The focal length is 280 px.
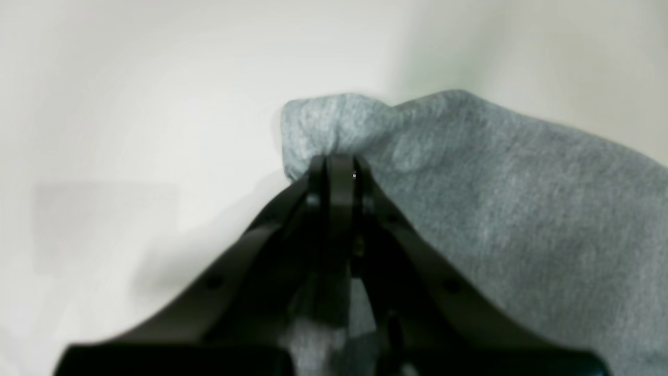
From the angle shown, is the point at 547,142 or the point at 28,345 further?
the point at 547,142

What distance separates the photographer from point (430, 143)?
0.121 metres

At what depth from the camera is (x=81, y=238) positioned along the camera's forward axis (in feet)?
0.331

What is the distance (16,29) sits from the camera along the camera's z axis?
0.101 metres

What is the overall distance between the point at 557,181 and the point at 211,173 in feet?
0.527

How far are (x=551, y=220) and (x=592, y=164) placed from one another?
1.46 inches

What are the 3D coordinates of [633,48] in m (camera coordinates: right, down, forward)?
(0.157, -0.076, 0.148)

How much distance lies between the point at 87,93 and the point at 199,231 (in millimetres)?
66

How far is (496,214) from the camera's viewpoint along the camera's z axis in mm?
127

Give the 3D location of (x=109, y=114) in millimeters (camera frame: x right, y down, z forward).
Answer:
(-86, -29, 105)

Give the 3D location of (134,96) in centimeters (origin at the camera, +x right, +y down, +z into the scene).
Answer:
(-7.8, -3.6, 10.7)

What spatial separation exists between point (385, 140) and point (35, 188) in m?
0.130

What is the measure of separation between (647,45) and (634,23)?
0.014m

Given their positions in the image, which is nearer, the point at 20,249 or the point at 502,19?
the point at 20,249

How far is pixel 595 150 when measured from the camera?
140mm

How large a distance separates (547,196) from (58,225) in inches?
8.13

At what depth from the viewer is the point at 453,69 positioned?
0.424ft

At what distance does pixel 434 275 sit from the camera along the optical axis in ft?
0.216

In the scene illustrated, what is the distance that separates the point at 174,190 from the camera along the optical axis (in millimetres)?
107

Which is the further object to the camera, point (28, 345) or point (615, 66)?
point (615, 66)

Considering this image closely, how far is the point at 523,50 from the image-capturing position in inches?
5.35
